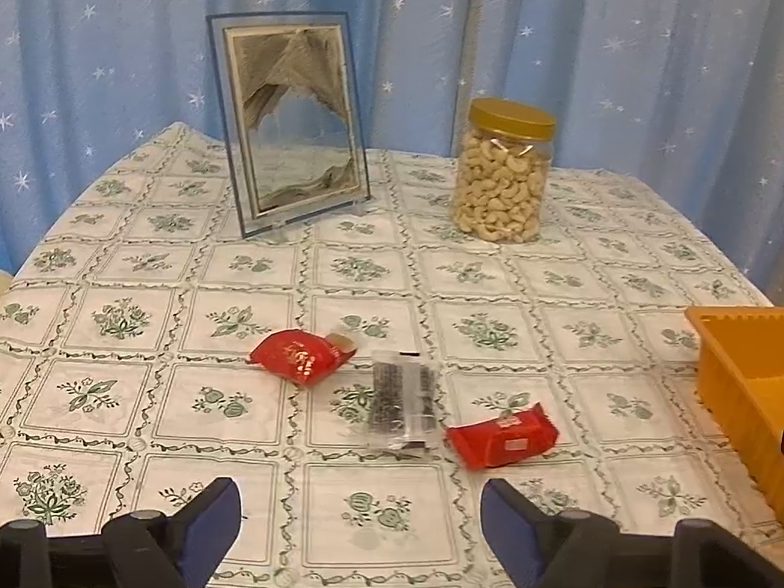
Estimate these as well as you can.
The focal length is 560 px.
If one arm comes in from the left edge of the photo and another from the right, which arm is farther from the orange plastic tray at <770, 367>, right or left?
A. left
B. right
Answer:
A
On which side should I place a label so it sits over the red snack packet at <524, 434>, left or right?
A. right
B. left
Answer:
A
